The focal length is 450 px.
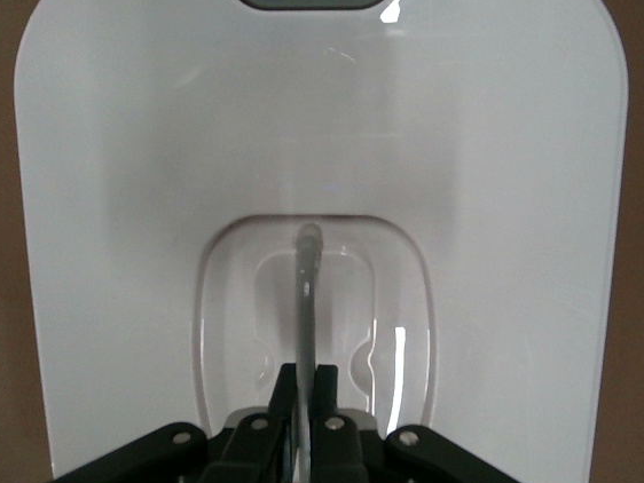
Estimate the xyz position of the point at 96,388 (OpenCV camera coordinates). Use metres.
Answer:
(-0.089, 0.059, 0.179)

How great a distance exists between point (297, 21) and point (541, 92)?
0.298 ft

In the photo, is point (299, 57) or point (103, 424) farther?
point (103, 424)

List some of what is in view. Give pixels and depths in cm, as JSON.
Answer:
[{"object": "thin handle bar", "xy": [306, 285], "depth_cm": 16.6}]

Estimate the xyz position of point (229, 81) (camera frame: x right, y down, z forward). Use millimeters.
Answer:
(-33, -57, 158)

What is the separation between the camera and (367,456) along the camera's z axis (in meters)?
0.111

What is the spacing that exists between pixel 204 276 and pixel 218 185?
37 mm

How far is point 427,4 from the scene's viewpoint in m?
0.152

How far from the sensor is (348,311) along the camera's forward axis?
175 mm

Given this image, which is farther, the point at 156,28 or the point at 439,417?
the point at 439,417

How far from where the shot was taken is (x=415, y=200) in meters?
0.165

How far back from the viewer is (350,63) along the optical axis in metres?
0.156

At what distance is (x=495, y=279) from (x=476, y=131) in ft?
0.186

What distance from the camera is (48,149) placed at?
0.541 feet

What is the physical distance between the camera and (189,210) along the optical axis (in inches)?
6.71

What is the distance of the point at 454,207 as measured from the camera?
164mm

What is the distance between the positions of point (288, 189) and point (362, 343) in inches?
2.67
